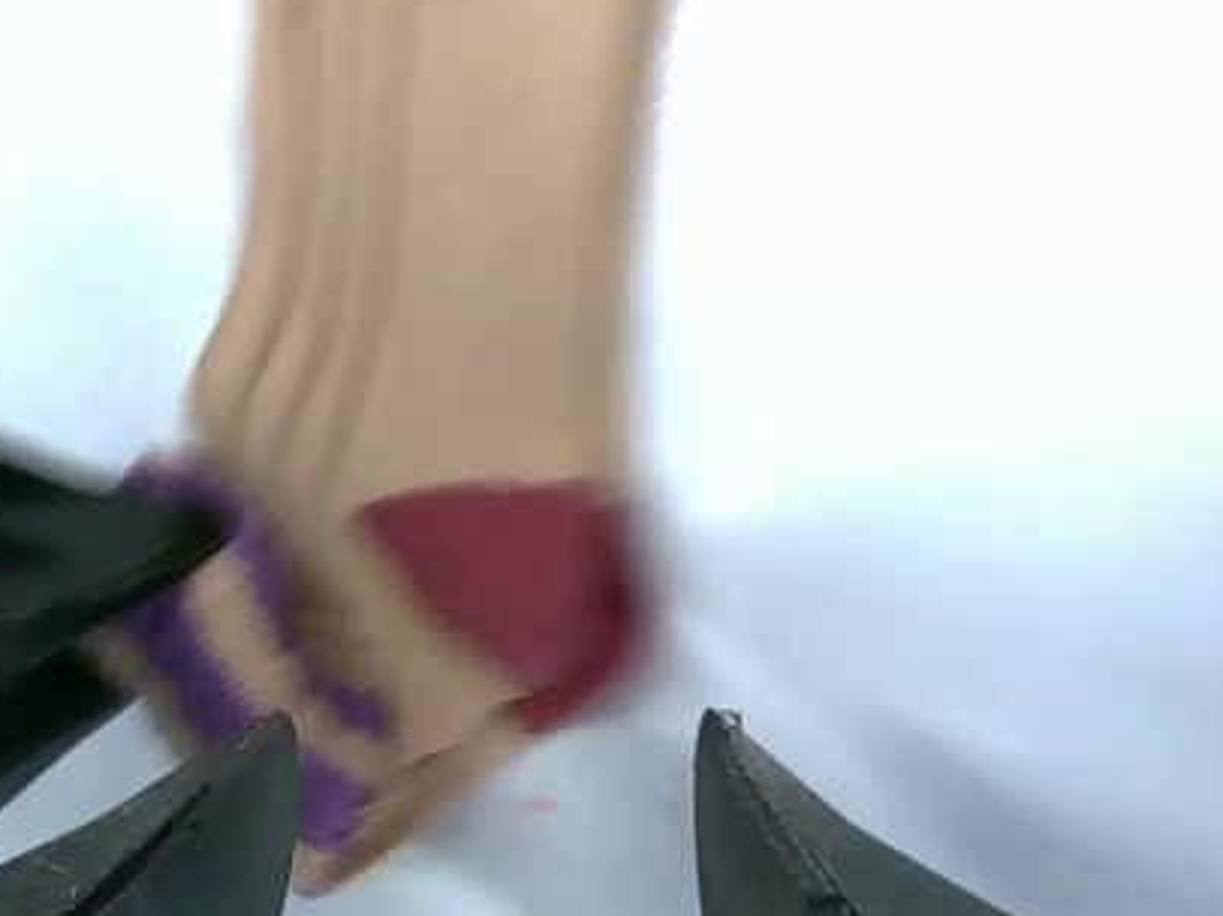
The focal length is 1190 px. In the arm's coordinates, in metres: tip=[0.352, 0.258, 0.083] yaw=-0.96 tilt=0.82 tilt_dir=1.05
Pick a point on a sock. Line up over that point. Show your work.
Sock: at (405, 390)
Going straight down, the gripper lands at: (673, 653)
Error right in the image ≈ -0.051 m
Error up in the image ≈ 0.046 m
Image right, in the arm's axes = (cos(yaw), sin(yaw)) = (cos(-0.96), sin(-0.96)) = (0.574, -0.819)
Image up, in the arm's axes = (-sin(yaw), cos(yaw)) = (0.819, 0.574)
Move = error right × image right + error up × image up = -0.051 × (0.574, -0.819) + 0.046 × (0.819, 0.574) = (0.008, 0.068) m
Goal = tip + move = (0.352, 0.258) + (0.008, 0.068) = (0.360, 0.326) m
Distance to move = √(0.008² + 0.068²) = 0.068 m
Already lined up (within 0.02 m)? 0.068 ≥ 0.02, so no
